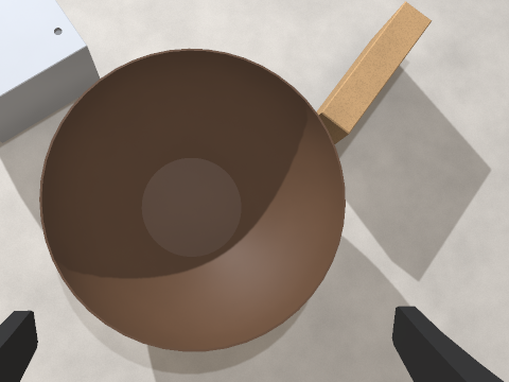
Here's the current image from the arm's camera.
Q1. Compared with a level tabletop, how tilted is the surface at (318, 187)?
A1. About 60 degrees

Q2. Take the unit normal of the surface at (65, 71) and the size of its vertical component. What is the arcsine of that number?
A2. About 0 degrees

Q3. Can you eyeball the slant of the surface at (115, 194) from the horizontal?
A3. About 43 degrees

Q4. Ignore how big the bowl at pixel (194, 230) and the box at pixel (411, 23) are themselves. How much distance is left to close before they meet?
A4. About 12 mm

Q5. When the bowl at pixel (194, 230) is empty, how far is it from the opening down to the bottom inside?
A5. About 71 mm

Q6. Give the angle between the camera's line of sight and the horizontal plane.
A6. About 76 degrees

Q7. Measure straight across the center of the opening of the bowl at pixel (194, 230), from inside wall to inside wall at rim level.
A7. About 182 mm

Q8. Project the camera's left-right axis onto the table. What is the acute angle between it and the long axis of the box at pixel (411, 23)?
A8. About 53 degrees

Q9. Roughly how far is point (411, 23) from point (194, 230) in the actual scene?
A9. About 214 mm

